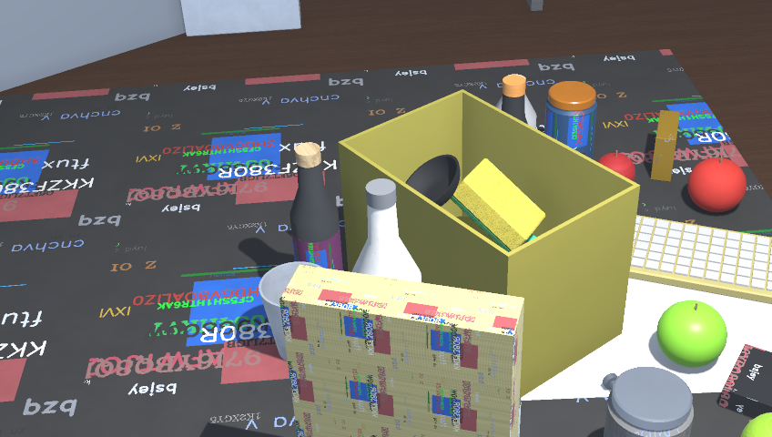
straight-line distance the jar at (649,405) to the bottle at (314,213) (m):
0.46
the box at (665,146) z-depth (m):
1.51
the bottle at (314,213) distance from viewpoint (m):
1.24
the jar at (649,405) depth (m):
1.01
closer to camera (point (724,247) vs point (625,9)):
point (724,247)
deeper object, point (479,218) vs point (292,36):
point (292,36)
